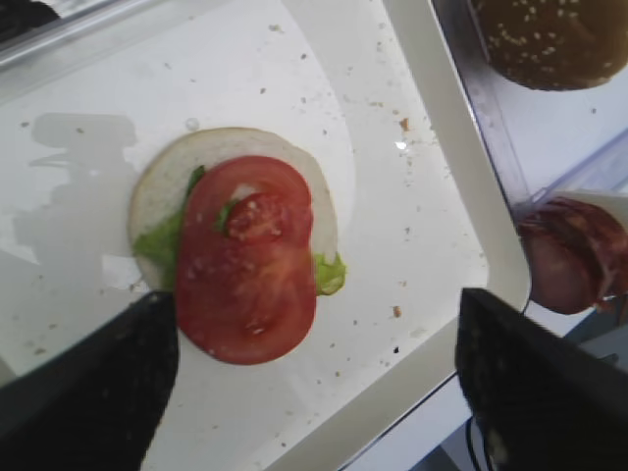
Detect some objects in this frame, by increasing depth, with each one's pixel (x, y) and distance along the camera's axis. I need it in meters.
- white tray: [86, 105]; 0.197 m
- green lettuce leaf: [160, 245]; 0.203 m
- white bread slice: [159, 193]; 0.203 m
- red tomato slice: [245, 290]; 0.204 m
- brown burger bun: [536, 44]; 0.220 m
- green lettuce leaf: [330, 277]; 0.239 m

